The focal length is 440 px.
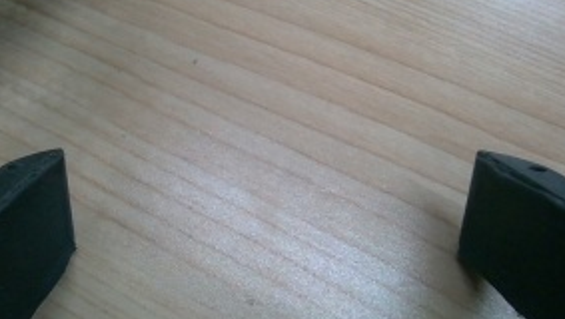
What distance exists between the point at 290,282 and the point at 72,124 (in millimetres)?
71

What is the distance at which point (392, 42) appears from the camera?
5.24 inches

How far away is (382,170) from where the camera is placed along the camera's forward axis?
116 mm

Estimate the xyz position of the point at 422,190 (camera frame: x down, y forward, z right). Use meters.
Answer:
(0.008, 0.116, 0.035)

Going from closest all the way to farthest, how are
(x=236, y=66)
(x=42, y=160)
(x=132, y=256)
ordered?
(x=42, y=160) → (x=132, y=256) → (x=236, y=66)

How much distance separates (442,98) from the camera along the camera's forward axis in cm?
12.7

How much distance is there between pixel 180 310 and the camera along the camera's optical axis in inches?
3.92

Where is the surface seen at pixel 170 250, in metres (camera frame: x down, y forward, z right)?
(0.022, 0.104, -0.027)

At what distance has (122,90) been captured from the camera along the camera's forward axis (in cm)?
11.8

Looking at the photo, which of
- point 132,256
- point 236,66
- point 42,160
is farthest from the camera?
point 236,66

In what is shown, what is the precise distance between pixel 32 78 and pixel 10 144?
0.02 meters

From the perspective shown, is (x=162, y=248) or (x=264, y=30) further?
(x=264, y=30)

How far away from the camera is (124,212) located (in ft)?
0.34

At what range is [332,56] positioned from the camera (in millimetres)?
129

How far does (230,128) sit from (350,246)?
4.3 centimetres

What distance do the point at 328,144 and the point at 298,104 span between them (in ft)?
0.05

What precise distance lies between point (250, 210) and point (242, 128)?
2.3 centimetres

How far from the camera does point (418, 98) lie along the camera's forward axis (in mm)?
126

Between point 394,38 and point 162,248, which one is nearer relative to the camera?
point 162,248

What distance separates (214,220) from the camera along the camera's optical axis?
107 mm

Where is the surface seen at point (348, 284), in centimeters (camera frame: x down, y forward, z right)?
(2.9, 10.6, 1.5)
